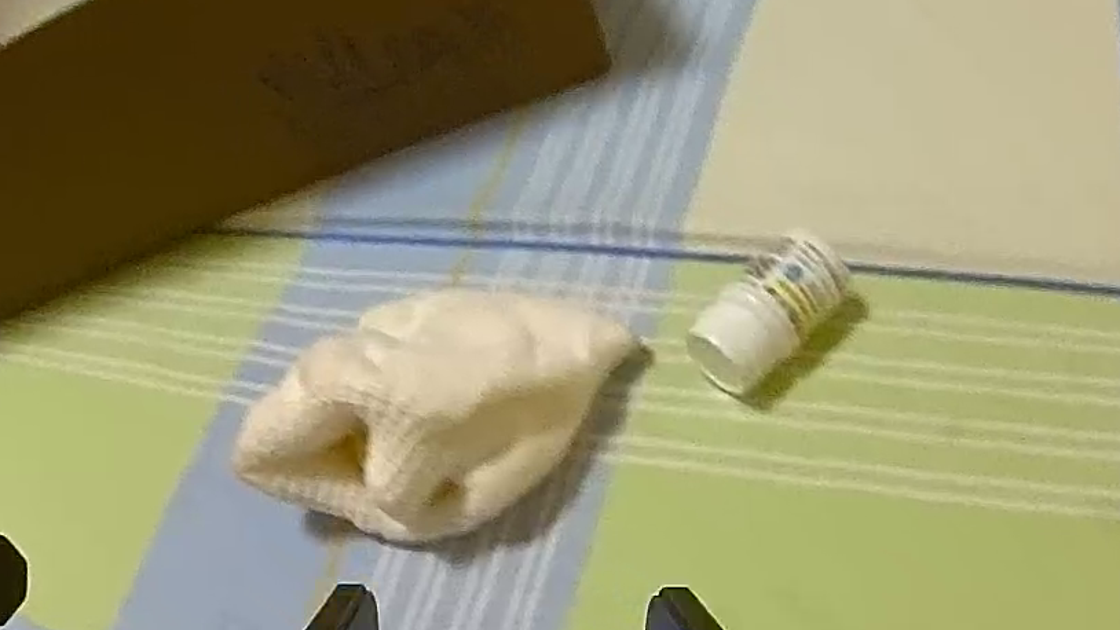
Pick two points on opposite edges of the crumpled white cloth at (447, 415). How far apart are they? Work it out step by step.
True size ≈ 6.6 cm
Opposite edges: (354, 328), (527, 491)
Size in pixels = sqrt((527 - 354)^2 + (491 - 328)^2) = 238 px
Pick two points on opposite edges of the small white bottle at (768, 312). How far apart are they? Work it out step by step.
True size ≈ 2.6 cm
Opposite edges: (739, 281), (803, 349)
Size in pixels = sqrt((803 - 739)^2 + (349 - 281)^2) = 93 px
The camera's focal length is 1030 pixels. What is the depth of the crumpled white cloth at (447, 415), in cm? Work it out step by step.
Depth = focal length * true size / size in pixels = 1030 * 6.6 / 238 = 28.6 cm
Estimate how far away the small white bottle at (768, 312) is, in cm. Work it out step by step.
Depth = focal length * true size / size in pixels = 1030 * 2.6 / 93 = 28.8 cm
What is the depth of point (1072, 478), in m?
0.25
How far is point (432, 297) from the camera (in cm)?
31.8
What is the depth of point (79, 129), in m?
0.35
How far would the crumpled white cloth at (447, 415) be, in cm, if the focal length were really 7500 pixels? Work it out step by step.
Depth = focal length * true size / size in pixels = 7500 * 6.6 / 238 = 208.0 cm
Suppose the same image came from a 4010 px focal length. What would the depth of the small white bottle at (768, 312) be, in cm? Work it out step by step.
Depth = focal length * true size / size in pixels = 4010 * 2.6 / 93 = 112.1 cm
